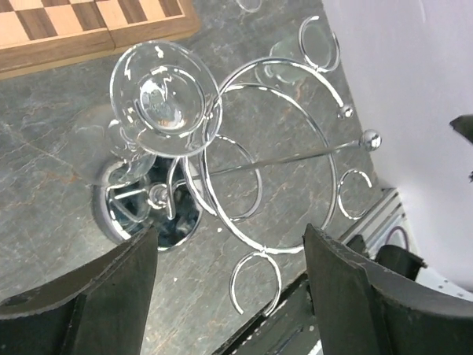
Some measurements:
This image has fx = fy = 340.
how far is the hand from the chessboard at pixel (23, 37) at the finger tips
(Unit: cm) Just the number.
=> 34
